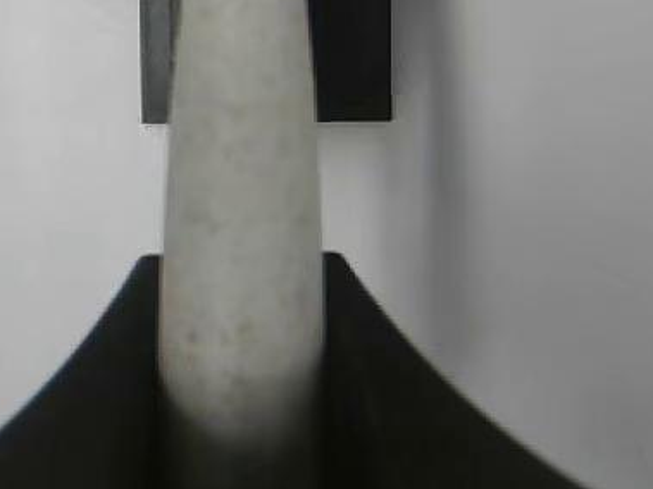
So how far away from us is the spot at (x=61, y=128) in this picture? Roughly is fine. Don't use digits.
Twenty-eight centimetres.
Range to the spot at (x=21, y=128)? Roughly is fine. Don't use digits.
Twenty-eight centimetres.
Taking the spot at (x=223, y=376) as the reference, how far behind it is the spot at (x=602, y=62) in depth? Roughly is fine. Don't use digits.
Nineteen centimetres.
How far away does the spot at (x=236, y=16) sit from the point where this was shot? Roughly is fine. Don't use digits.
Ten centimetres.
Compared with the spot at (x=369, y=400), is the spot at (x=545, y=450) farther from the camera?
Yes.
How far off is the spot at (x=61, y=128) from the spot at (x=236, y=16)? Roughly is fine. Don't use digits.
Twenty centimetres.
